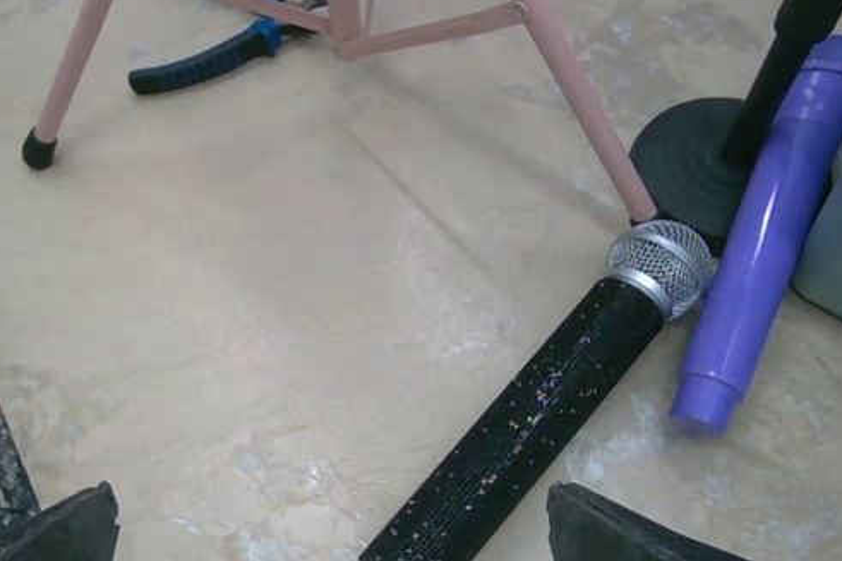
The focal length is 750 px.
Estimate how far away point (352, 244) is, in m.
0.441
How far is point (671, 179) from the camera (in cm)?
41.9
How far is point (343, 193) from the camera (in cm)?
46.1
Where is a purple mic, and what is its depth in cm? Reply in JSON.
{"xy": [827, 96], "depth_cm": 38.0}
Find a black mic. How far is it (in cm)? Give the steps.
Pixel: (654, 282)
Edge pixels: (510, 384), (571, 437)
Apparent span = sqrt((571 - 510)**2 + (437 - 384)**2) = 81 px
Actual span ~ 3.6 cm
Depth = focal length * actual span / apparent span = 750 * 3.6 / 81 = 33.3 cm
